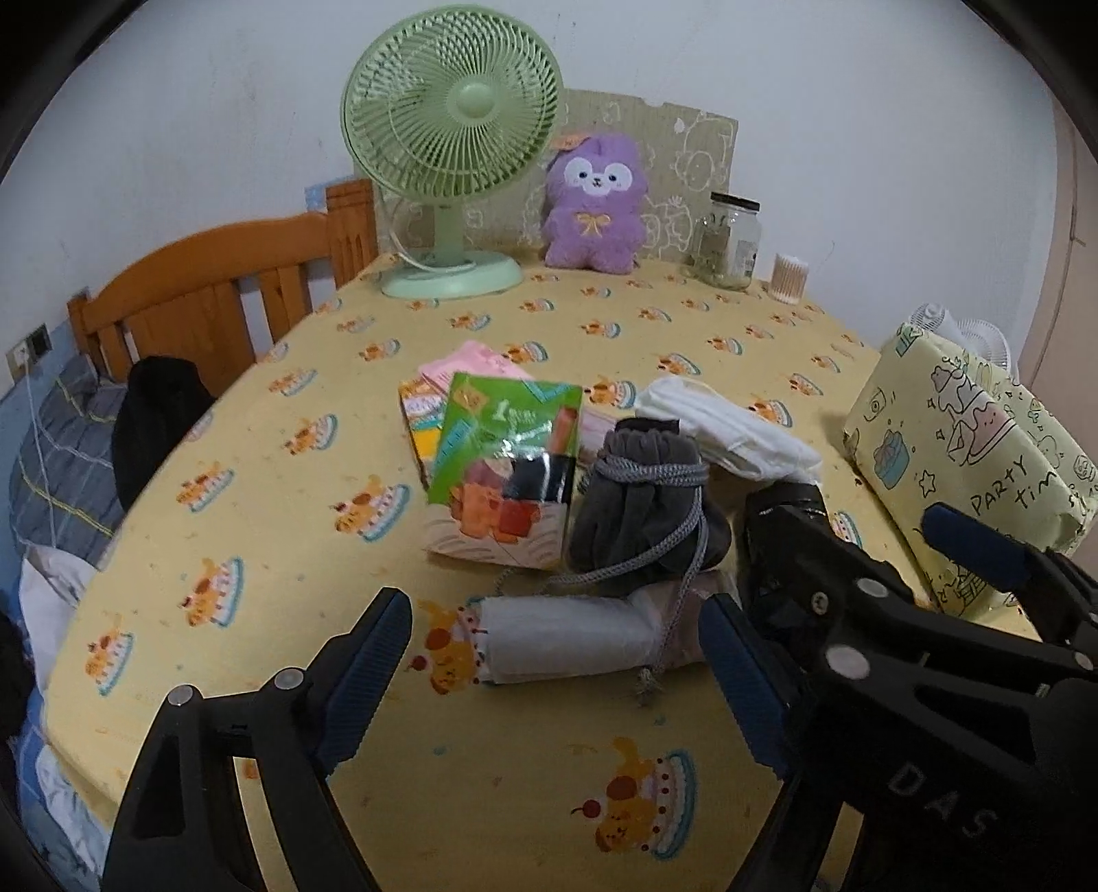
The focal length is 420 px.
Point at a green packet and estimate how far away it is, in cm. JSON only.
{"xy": [508, 444], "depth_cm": 15.2}
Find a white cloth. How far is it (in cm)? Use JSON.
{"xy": [733, 438], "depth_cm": 14.8}
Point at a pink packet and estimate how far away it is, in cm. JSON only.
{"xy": [474, 357], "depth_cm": 21.7}
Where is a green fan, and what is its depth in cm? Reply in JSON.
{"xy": [455, 122], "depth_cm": 25.5}
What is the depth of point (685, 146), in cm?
47.1
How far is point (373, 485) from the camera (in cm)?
19.4
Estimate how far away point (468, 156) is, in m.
0.288
